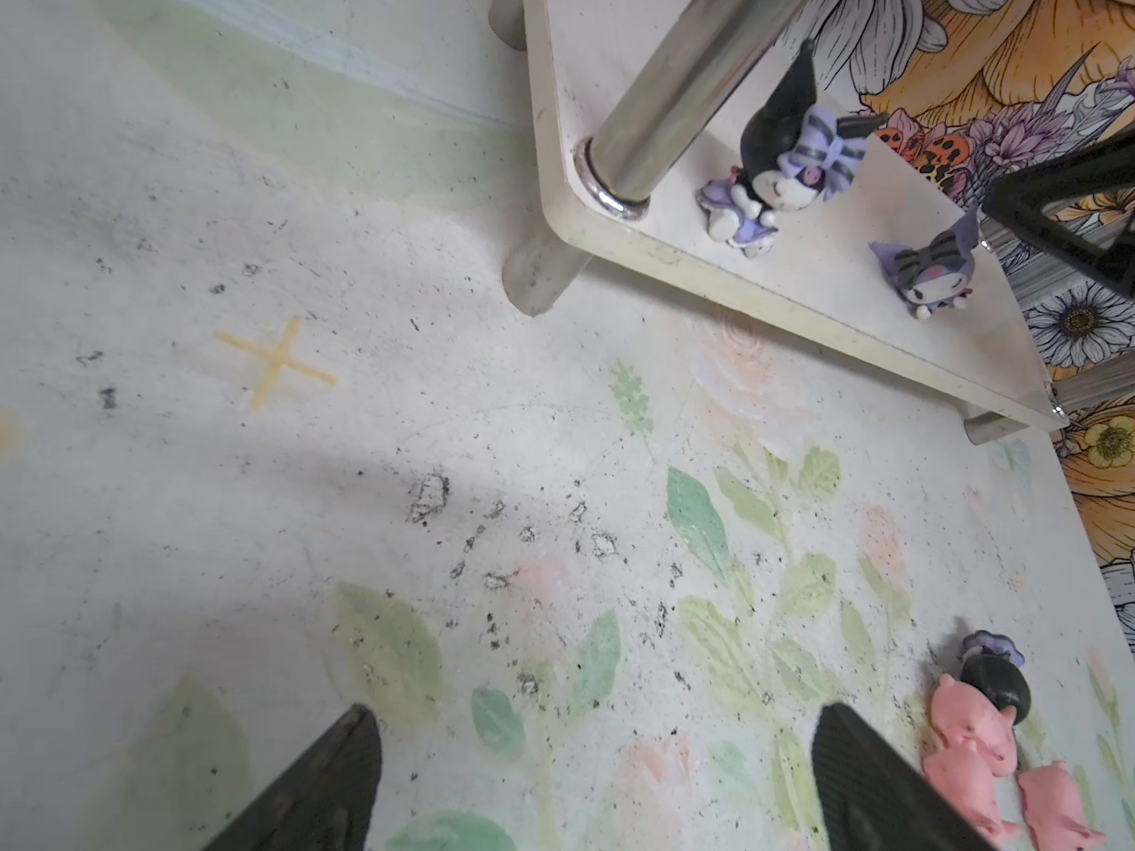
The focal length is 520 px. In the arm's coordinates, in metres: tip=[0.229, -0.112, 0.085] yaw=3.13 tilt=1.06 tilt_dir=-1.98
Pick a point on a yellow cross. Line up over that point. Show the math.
Yellow cross: at (274, 356)
Going straight down, the gripper lands at: (446, 739)
Gap right in the picture: about -0.066 m
Gap up in the picture: about 0.097 m
Picture right, in the arm's axes = (cos(yaw), sin(yaw)) = (cos(3.13), sin(3.13)) = (-1.000, 0.012)
Picture up, in the arm's axes = (-sin(yaw), cos(yaw)) = (-0.012, -1.000)
Move = gap right * picture right + gap up * picture up = -0.066 * (-1.000, 0.012) + 0.097 * (-0.012, -1.000) = (0.065, -0.098) m
New position = tip + move = (0.229, -0.112) + (0.065, -0.098) = (0.294, -0.210) m
Length of the move = sqrt(0.065^2 + (-0.098)^2) = 0.118 m
Lined up already (within 0.02 m)? 0.118 >= 0.02, so no
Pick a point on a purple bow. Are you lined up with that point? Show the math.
Purple bow: at (819, 149)
Going straight down, the gripper lands at: (446, 739)
Gap right in the picture: about 0.063 m
Gap up in the picture: about 0.157 m
Picture right, in the arm's axes = (cos(yaw), sin(yaw)) = (cos(3.13), sin(3.13)) = (-1.000, 0.012)
Picture up, in the arm's axes = (-sin(yaw), cos(yaw)) = (-0.012, -1.000)
Move = gap right * picture right + gap up * picture up = 0.063 * (-1.000, 0.012) + 0.157 * (-0.012, -1.000) = (-0.065, -0.156) m
New position = tip + move = (0.229, -0.112) + (-0.065, -0.156) = (0.164, -0.268) m
Length of the move = sqrt((-0.065)^2 + (-0.156)^2) = 0.169 m
Lined up (within 0.02 m)? 0.169 >= 0.02, so no
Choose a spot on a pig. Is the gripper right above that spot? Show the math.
Pig: at (1063, 836)
Going straight down, the gripper lands at: (446, 739)
Gap right in the picture: about 0.365 m
Gap up in the picture: about -0.055 m
Picture right, in the arm's axes = (cos(yaw), sin(yaw)) = (cos(3.13), sin(3.13)) = (-1.000, 0.012)
Picture up, in the arm's axes = (-sin(yaw), cos(yaw)) = (-0.012, -1.000)
Move = gap right * picture right + gap up * picture up = 0.365 * (-1.000, 0.012) + (-0.055) * (-0.012, -1.000) = (-0.364, 0.059) m
New position = tip + move = (0.229, -0.112) + (-0.364, 0.059) = (-0.135, -0.053) m
Length of the move = sqrt((-0.364)^2 + 0.059^2) = 0.369 m
Lined up (within 0.02 m)? 0.369 >= 0.02, so no
